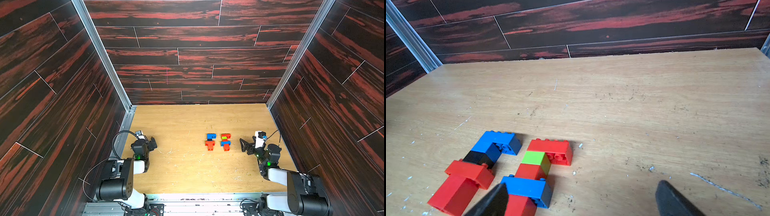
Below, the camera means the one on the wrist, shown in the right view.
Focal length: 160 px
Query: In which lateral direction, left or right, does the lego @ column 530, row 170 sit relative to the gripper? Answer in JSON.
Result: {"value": "left"}
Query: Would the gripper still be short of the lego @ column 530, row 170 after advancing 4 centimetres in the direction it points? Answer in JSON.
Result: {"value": true}
